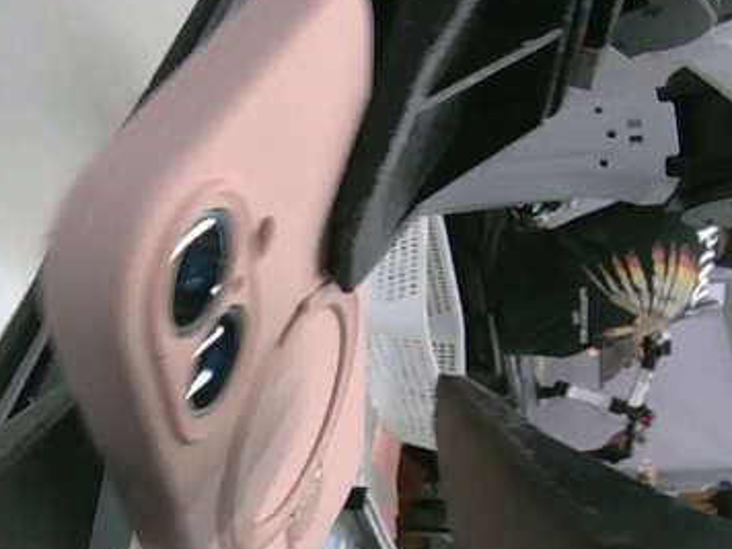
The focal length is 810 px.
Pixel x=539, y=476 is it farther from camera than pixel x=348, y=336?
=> No.
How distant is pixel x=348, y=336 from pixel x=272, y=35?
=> They're about 7.1 centimetres apart.
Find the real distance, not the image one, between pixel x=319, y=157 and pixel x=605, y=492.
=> Straight line: 6.5 centimetres.
